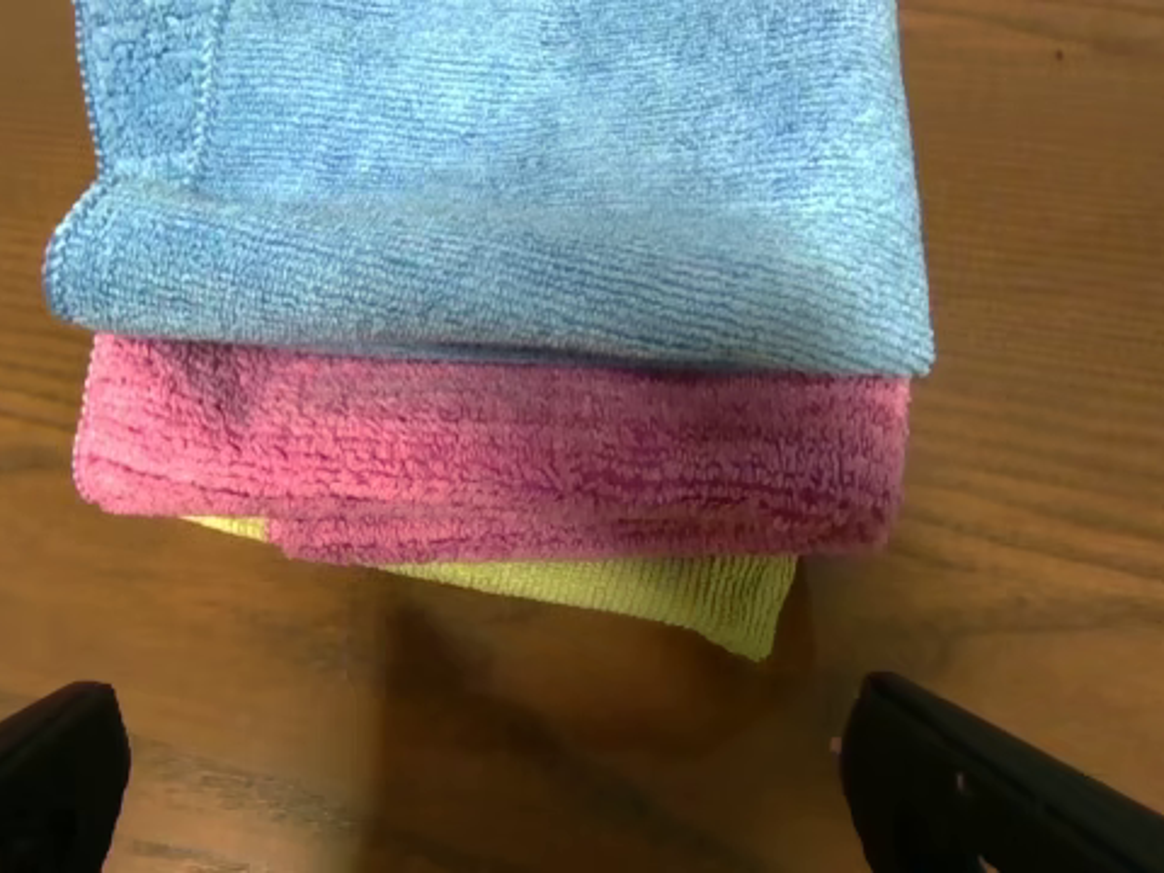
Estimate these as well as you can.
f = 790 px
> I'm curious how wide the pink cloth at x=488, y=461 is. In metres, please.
0.038
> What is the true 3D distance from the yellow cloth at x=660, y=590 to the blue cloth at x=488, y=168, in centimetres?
9.2
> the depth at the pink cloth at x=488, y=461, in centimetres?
14.2
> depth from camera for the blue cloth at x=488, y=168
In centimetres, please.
14.5
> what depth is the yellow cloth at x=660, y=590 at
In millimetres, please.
165
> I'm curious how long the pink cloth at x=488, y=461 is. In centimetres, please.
14.8
